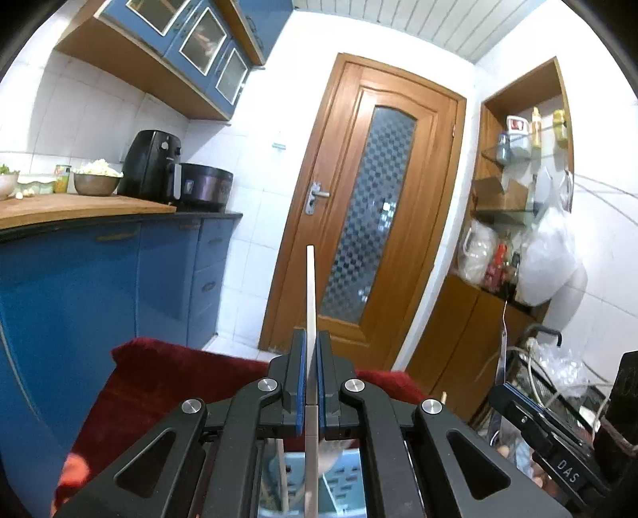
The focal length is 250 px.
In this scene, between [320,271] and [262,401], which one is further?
[320,271]

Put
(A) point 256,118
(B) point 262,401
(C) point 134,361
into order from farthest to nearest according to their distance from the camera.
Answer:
(A) point 256,118, (C) point 134,361, (B) point 262,401

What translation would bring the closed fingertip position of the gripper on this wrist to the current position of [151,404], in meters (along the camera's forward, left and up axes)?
(0.112, 0.217, -0.141)

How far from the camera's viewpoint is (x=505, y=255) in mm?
831

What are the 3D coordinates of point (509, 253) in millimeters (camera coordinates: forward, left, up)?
(819, -846, 84)

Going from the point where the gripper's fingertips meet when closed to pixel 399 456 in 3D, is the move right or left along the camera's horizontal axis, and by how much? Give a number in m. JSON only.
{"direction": "right", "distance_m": 0.021}

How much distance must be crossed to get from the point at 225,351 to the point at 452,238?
4.874 ft

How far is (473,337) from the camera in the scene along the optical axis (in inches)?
32.32

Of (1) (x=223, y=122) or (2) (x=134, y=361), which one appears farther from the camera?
(1) (x=223, y=122)

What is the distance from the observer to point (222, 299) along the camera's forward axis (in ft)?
4.674

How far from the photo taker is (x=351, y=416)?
0.220ft

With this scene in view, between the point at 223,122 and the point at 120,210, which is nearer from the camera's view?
the point at 120,210

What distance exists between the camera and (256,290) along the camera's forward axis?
1.407 m

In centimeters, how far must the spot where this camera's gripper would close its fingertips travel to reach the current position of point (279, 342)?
140.6

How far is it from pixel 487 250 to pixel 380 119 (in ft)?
2.961

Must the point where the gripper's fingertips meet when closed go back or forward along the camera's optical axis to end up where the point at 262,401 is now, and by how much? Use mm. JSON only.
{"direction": "back", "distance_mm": 61}

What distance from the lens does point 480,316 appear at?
0.818 metres

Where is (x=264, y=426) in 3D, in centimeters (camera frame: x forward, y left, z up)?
(6.2, 1.5, -4.5)

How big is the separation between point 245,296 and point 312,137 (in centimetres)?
98.5

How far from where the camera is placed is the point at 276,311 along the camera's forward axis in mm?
1421

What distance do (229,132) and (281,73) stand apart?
0.489 meters

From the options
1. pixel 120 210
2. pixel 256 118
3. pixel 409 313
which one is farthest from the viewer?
pixel 409 313

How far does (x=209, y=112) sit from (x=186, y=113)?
0.175m

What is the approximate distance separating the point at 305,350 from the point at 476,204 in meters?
1.345

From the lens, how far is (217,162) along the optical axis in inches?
48.83

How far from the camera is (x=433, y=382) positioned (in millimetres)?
992

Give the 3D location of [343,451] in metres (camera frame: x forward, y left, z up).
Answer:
(0.172, -0.026, -0.154)
